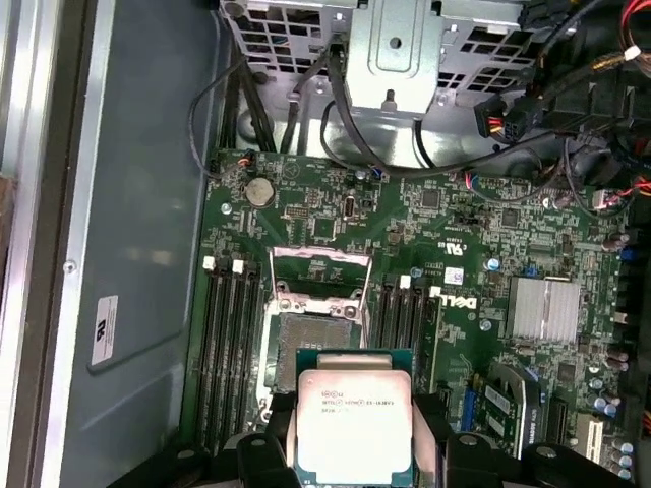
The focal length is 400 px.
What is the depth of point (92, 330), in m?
0.174
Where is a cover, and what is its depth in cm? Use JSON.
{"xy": [317, 251], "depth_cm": 23.5}
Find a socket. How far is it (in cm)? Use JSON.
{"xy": [305, 330], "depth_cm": 28.7}
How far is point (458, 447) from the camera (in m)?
0.100
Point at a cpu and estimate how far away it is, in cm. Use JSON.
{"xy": [353, 421], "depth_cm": 14.5}
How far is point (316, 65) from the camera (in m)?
0.278
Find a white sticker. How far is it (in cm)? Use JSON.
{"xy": [105, 329], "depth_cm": 18.5}
